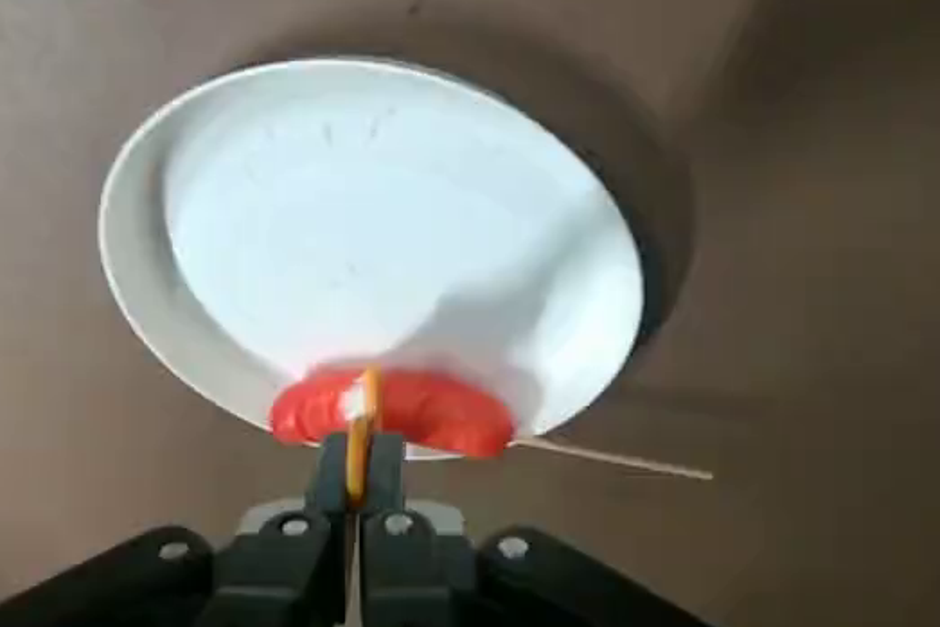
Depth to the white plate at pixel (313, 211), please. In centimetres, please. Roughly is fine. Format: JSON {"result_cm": 23}
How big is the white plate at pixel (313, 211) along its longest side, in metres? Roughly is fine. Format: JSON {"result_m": 0.18}
